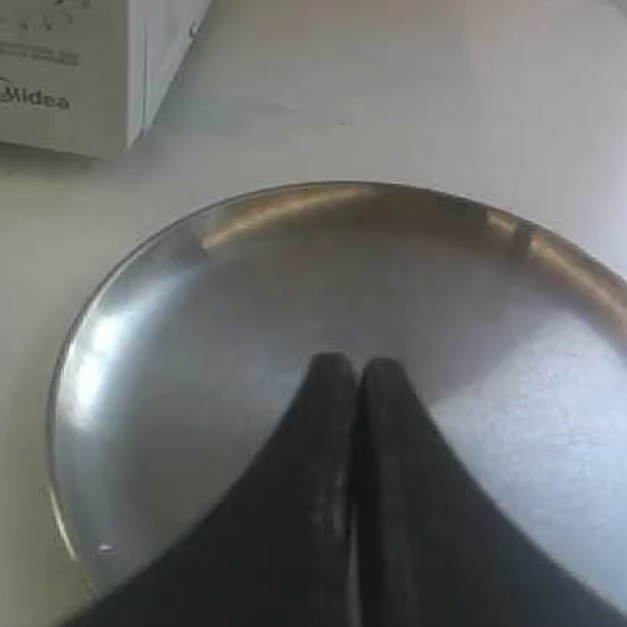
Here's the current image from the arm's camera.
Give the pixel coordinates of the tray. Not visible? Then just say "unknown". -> <580, 401>
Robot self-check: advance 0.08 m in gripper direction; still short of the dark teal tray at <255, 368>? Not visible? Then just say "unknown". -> unknown
